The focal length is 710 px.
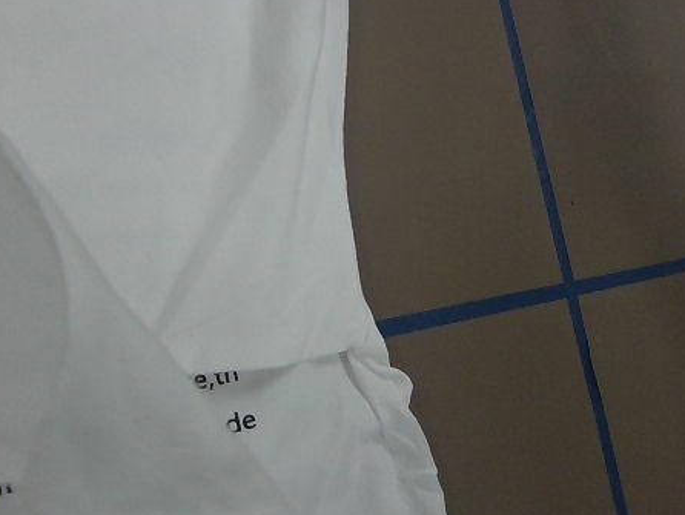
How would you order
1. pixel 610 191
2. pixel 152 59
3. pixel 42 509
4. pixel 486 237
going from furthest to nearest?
pixel 610 191, pixel 486 237, pixel 152 59, pixel 42 509

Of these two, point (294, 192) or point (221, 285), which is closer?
point (221, 285)

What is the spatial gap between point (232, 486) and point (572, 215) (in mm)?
286

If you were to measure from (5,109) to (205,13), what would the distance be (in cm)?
11.0

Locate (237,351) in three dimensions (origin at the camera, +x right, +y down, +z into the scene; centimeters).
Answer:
(-4.7, 4.2, 32.9)

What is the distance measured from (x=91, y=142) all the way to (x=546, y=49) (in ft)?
1.058

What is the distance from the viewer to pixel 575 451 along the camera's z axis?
43.5 cm

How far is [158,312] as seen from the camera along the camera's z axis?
1.042 feet

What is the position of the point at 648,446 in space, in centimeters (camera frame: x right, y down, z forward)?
(20.2, 12.5, 47.0)

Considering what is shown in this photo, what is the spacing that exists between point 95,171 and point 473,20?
26.8cm

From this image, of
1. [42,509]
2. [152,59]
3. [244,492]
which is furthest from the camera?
[152,59]

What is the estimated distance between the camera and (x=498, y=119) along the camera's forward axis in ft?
1.492

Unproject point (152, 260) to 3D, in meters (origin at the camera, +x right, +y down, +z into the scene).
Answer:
(-0.084, 0.001, 0.322)

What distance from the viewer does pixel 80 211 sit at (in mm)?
311

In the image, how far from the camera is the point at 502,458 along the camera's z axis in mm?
406

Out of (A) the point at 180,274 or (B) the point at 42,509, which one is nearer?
(B) the point at 42,509

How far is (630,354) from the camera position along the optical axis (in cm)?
47.7

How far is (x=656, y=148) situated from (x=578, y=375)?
0.669 ft

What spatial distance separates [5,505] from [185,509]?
67 millimetres

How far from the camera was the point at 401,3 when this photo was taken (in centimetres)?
43.0

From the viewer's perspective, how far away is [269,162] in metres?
0.360

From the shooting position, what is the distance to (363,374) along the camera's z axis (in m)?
0.361
